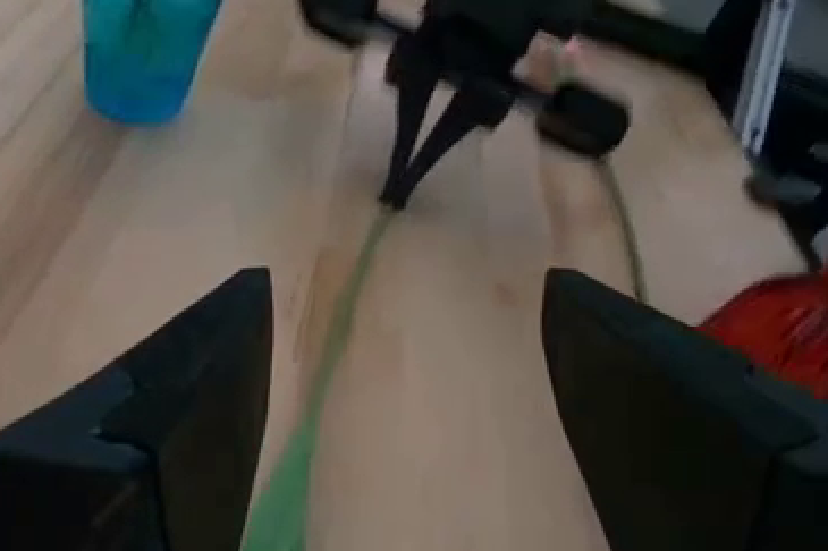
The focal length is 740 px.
1. aligned with the stem at [341, 320] within 50 mm?
nope
2. what's the forward distance to the stem at [341, 320] from the fingertips along the gripper's axis
194 mm
